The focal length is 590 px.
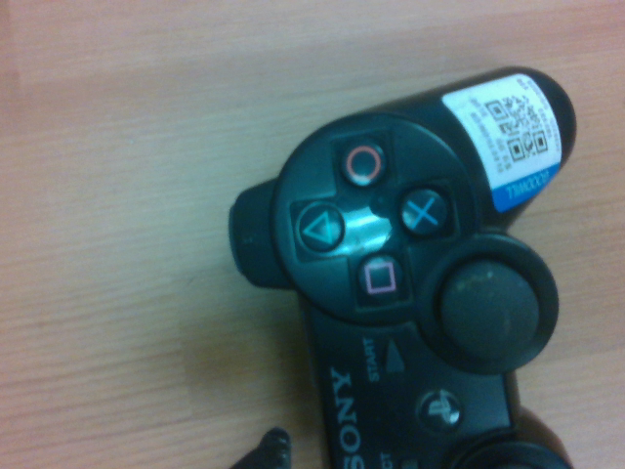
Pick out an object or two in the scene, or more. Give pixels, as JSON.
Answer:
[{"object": "white QR sticker", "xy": [513, 137]}]

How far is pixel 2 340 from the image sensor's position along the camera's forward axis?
158mm
